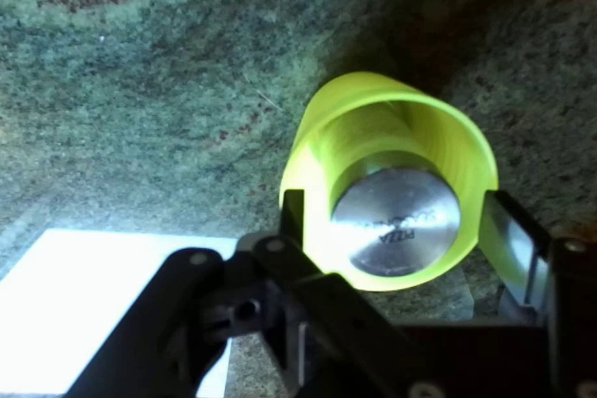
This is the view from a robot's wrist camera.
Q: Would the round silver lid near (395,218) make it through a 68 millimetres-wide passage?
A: yes
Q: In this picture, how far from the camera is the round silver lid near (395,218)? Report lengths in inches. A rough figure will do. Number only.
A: 6
